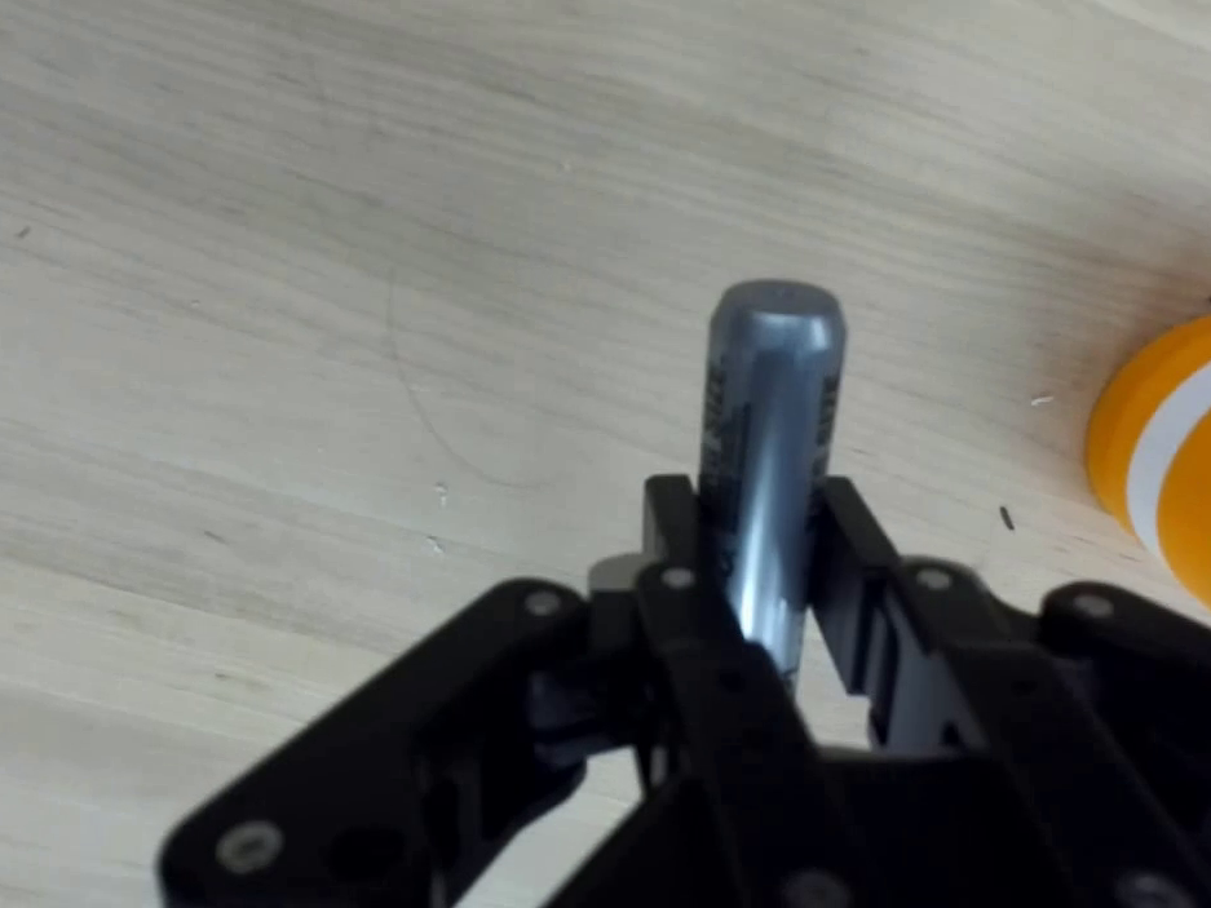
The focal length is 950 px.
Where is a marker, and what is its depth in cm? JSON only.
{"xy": [774, 324], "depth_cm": 14.2}
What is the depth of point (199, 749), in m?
0.29
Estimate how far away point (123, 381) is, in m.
0.24
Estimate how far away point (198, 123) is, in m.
0.22
